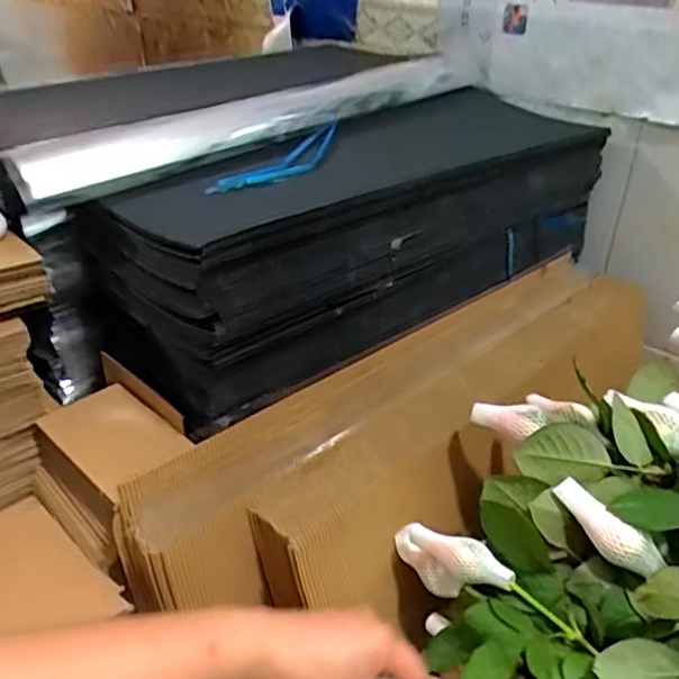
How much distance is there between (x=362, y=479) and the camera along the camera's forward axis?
53.4cm

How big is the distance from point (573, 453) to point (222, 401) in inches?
10.62

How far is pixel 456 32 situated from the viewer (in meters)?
0.88

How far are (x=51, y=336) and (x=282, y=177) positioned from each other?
27.7 cm

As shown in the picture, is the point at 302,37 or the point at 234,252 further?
the point at 302,37

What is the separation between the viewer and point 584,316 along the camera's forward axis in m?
0.75

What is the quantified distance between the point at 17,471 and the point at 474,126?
2.225ft

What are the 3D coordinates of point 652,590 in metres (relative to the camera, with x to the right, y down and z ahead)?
(0.186, 0.149, 0.381)

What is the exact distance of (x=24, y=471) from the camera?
0.57 m

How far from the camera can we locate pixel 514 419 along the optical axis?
51.3 cm

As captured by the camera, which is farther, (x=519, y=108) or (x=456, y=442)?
(x=519, y=108)

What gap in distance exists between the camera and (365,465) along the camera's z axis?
0.54 m

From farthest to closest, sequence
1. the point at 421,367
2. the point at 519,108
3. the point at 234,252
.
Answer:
the point at 519,108 > the point at 421,367 > the point at 234,252

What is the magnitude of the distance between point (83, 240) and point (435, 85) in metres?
0.60

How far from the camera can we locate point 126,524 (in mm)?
455

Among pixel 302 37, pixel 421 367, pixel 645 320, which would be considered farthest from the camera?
pixel 302 37

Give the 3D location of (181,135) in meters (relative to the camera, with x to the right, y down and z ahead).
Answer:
(-0.148, -0.192, 0.602)

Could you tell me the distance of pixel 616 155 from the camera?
78.1cm

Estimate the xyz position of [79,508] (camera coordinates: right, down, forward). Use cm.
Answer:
(-21.7, 14.1, 53.4)

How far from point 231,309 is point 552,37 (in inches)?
22.82

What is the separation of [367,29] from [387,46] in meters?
0.05

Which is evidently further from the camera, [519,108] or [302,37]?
[302,37]

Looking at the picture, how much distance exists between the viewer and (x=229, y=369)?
1.642 ft
